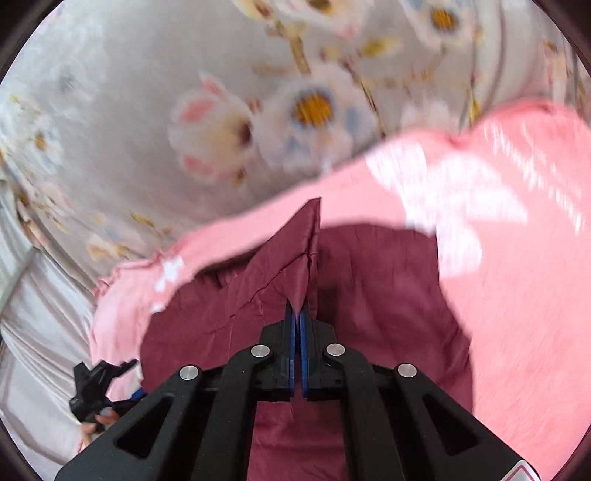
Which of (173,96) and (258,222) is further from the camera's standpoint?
(258,222)

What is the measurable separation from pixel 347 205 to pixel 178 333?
36.4 centimetres

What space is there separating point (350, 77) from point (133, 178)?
0.452 metres

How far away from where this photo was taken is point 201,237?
1.736 ft

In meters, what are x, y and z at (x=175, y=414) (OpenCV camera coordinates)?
(-0.033, 0.046, 0.044)

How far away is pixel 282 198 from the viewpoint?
43.2 centimetres

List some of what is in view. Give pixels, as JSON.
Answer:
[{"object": "maroon garment", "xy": [296, 256]}, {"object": "pink garment", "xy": [518, 296]}]

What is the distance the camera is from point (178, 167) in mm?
374

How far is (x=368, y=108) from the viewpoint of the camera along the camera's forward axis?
12.83 inches

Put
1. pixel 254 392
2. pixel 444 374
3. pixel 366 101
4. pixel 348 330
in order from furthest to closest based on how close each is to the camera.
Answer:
pixel 366 101, pixel 348 330, pixel 444 374, pixel 254 392

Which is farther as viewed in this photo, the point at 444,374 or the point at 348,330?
the point at 348,330

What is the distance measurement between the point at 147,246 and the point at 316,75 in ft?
1.992

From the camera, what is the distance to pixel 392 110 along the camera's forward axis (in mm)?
326

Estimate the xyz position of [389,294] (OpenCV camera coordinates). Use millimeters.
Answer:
(97, 48, 222)

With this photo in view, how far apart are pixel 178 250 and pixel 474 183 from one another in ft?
2.179

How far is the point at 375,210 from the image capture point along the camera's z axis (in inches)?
12.99

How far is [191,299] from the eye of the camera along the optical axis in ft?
1.317

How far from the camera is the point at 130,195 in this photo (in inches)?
16.23
